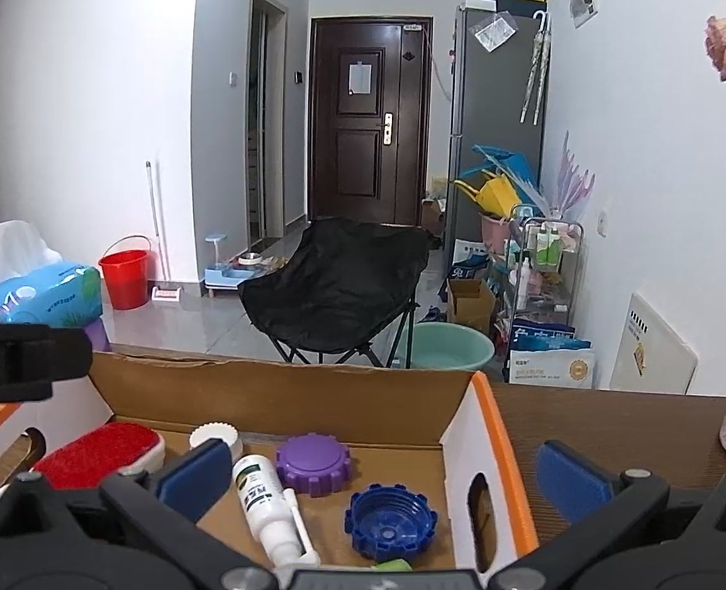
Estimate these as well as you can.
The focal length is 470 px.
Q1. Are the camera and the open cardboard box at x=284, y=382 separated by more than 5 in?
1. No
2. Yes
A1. 2

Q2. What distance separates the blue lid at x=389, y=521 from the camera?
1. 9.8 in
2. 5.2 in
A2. 1

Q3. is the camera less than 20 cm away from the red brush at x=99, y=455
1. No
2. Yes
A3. 1

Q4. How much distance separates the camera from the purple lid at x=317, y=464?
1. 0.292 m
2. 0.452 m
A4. 1

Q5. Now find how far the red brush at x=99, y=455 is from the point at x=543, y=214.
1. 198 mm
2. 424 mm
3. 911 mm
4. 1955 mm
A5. 4

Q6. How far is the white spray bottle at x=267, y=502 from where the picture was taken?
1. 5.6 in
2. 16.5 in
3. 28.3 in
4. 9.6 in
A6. 4

